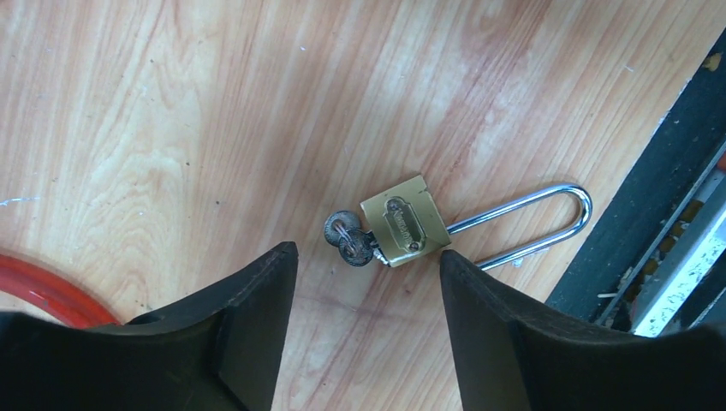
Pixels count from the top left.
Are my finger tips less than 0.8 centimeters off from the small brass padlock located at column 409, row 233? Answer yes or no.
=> no
